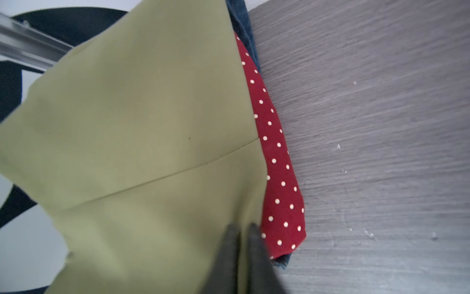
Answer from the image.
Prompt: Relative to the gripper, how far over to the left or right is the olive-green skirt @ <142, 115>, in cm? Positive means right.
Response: -6.9

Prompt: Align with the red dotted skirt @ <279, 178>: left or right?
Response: right

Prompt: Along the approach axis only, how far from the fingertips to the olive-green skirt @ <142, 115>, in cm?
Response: 5.2

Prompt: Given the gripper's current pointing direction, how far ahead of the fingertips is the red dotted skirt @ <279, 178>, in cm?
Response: 3.4

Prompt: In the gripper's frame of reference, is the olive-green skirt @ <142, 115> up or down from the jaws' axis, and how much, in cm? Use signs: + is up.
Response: 5.1

